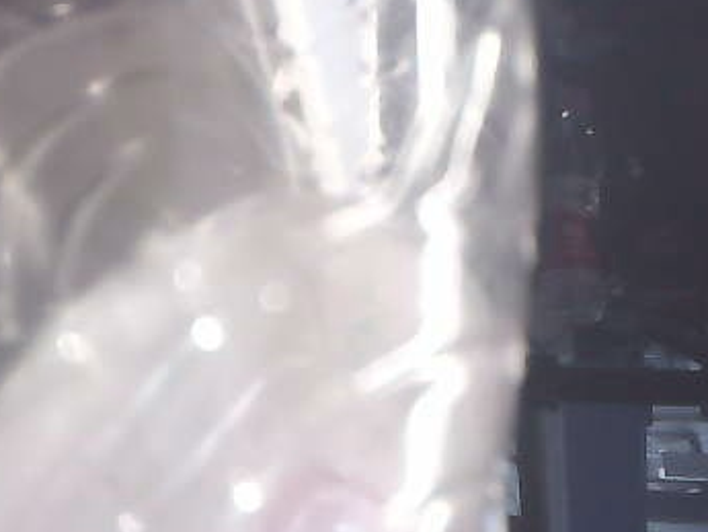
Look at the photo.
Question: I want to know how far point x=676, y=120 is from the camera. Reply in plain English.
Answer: Along the camera's viewing axis, point x=676, y=120 is 18.2 inches out.

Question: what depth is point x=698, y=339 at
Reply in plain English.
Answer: The image puts point x=698, y=339 at a depth of 18.6 inches.

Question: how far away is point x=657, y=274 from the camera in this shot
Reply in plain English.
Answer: The camera depth at point x=657, y=274 is 18.7 inches.

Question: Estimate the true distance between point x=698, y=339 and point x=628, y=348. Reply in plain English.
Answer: Straight-line distance, point x=698, y=339 to point x=628, y=348: 1.4 inches.

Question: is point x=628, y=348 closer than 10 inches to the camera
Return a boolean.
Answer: false

